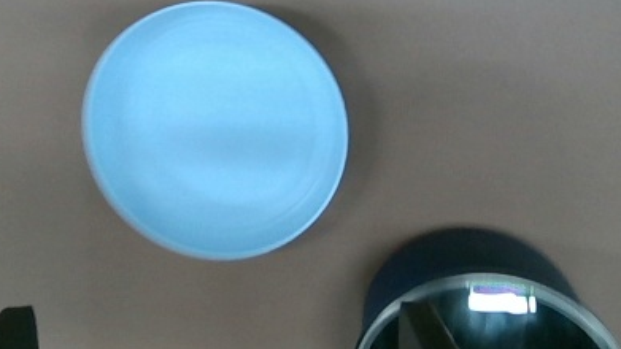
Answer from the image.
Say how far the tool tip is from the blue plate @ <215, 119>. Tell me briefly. From the fingertips, the distance to the blue plate @ <215, 119> comes to 12.1 inches.
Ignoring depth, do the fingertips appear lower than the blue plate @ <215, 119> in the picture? Yes.
